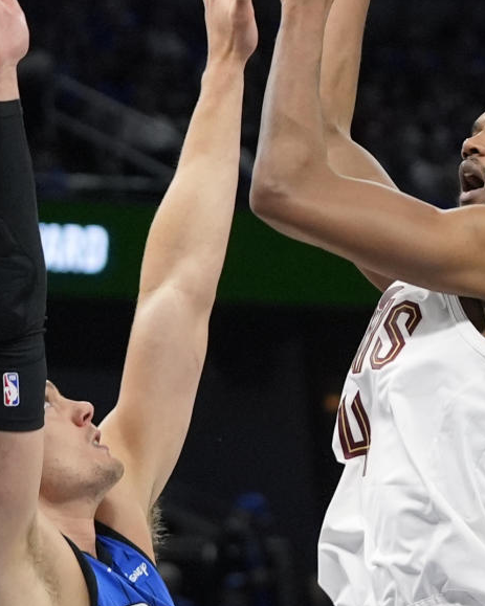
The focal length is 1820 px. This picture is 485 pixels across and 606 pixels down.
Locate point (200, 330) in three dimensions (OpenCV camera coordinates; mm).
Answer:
(-87, 57, 3779)

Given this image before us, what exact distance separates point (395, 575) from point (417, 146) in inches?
586

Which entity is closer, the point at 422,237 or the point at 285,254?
the point at 422,237

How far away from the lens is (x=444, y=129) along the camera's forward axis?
19.2m

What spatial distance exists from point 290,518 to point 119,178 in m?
4.94

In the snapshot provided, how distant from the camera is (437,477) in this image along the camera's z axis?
357 centimetres

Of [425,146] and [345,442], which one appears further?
[425,146]

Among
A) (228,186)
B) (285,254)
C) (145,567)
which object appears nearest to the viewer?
(145,567)

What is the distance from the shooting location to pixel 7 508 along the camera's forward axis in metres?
2.73

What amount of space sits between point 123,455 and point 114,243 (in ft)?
42.2

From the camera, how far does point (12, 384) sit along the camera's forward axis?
267 cm

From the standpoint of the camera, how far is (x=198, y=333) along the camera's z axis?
3.78 metres

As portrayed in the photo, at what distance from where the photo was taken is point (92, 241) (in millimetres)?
16348

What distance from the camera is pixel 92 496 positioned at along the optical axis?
10.6ft

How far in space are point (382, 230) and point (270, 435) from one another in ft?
55.1

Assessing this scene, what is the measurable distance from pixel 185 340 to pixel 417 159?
14.3 metres

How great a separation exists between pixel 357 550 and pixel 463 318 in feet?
1.71

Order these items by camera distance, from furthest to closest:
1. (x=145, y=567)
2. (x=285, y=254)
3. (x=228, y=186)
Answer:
(x=285, y=254), (x=228, y=186), (x=145, y=567)

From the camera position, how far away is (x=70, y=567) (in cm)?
303

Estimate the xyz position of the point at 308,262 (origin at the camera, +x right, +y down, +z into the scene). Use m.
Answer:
(0.63, -0.39, 17.41)

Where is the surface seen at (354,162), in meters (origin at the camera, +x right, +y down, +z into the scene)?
(0.25, -0.31, 4.04)

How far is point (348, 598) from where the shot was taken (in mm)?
3703
